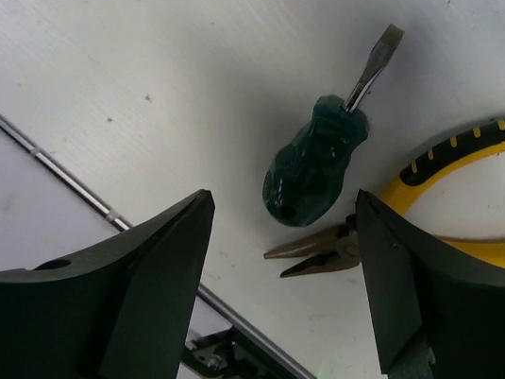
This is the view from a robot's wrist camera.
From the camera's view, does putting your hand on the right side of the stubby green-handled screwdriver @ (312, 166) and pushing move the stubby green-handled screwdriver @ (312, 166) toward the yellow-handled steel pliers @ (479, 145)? no
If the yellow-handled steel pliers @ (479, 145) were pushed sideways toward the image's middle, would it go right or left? left
